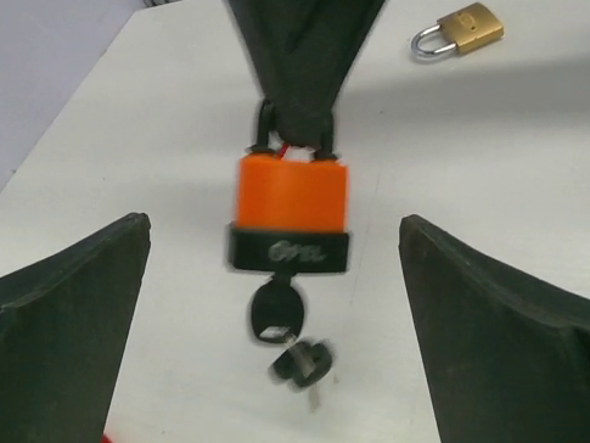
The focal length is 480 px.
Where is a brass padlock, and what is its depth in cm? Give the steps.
Location: (468, 29)
Edge pixels: (414, 53), (495, 17)
Apparent size = √((495 − 414)² + (53 − 17)²) = 89 px
True size ≈ 7.2 cm
Distance = focal length × true size ÷ apparent size = 480 × 7.2 ÷ 89 = 38.8 cm
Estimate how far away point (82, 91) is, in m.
0.644
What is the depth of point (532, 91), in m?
0.351
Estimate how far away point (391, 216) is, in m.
0.331
